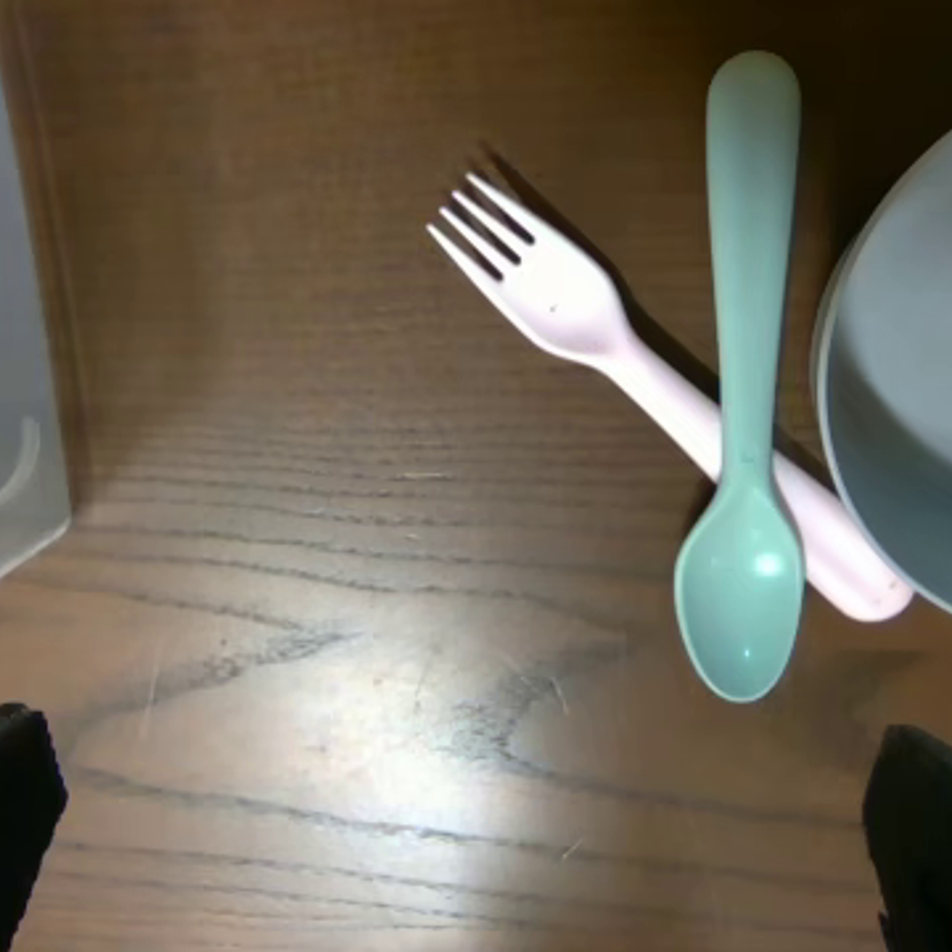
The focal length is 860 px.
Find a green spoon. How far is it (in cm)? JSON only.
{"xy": [741, 554], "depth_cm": 22.7}
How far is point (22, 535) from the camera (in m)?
0.25
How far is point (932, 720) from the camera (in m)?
0.24
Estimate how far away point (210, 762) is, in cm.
26.9
